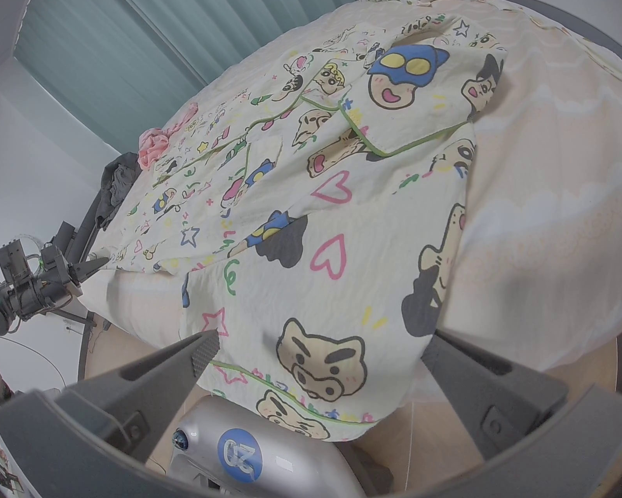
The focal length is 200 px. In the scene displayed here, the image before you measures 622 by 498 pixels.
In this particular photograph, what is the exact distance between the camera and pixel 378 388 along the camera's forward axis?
0.078 m

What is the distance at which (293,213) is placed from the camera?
119 millimetres

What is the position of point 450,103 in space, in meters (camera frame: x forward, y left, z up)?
(0.084, -0.082, 0.082)

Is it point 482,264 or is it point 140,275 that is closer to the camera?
point 482,264

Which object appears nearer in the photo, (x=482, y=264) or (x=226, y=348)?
(x=482, y=264)

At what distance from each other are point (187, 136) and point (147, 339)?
45.3cm

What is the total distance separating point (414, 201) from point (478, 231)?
34 mm

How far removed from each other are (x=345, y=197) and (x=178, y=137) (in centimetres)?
70.0

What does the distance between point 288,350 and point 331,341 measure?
0.025 m

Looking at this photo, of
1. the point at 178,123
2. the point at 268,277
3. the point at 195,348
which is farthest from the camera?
the point at 178,123

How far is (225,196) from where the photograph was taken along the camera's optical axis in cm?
18.4

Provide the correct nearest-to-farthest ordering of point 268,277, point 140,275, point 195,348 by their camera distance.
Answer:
point 195,348
point 268,277
point 140,275

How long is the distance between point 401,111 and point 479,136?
5.0 cm

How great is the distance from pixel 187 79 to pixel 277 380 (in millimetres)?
2056

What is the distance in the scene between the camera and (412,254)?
87 millimetres

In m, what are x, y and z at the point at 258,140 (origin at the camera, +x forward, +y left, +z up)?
(0.193, 0.056, 0.114)

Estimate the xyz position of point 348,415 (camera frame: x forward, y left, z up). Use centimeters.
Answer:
(8.2, -1.8, -8.2)

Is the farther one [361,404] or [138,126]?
[138,126]

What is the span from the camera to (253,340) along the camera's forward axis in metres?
0.111

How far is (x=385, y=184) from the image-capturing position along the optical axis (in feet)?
0.345

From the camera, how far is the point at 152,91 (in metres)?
1.174

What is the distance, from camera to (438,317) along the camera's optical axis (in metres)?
0.076

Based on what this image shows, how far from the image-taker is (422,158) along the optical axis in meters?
0.098
